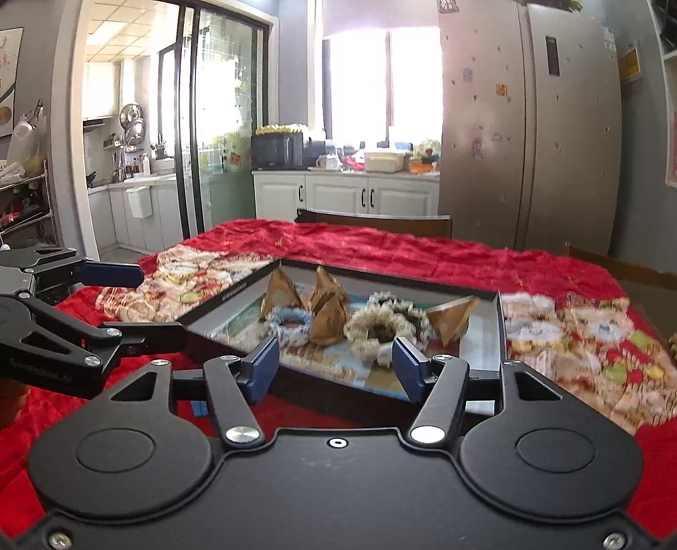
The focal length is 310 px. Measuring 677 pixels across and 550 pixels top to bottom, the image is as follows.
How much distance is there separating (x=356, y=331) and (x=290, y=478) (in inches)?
10.49

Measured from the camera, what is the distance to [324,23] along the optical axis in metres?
2.029

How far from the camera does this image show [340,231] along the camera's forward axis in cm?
71.4

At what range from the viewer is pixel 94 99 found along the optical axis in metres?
2.584

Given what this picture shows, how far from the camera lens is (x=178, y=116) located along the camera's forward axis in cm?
164.3

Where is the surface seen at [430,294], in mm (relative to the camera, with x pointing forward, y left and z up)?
(395, -122, -37)

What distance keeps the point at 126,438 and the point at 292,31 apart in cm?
285.5

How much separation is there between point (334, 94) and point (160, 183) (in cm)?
170.3

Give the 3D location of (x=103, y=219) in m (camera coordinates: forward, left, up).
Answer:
(2.931, 2.730, 0.548)

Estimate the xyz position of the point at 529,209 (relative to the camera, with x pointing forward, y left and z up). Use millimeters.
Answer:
(1226, -880, 257)

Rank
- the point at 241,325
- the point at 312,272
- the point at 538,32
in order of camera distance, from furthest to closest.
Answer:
the point at 538,32, the point at 312,272, the point at 241,325

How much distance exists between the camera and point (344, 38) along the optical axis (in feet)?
6.722

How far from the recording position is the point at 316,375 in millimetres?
230

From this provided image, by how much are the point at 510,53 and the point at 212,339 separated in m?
1.546

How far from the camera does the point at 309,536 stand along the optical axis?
0.032 meters

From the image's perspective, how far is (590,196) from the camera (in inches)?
42.05

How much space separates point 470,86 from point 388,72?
1076 millimetres

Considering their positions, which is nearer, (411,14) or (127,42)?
(411,14)

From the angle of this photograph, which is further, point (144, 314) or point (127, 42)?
point (127, 42)

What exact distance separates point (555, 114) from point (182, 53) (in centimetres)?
211.9

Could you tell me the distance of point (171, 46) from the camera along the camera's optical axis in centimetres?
268.8

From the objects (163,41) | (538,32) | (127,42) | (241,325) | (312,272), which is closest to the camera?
(241,325)

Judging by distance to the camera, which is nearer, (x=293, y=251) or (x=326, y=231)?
(x=293, y=251)
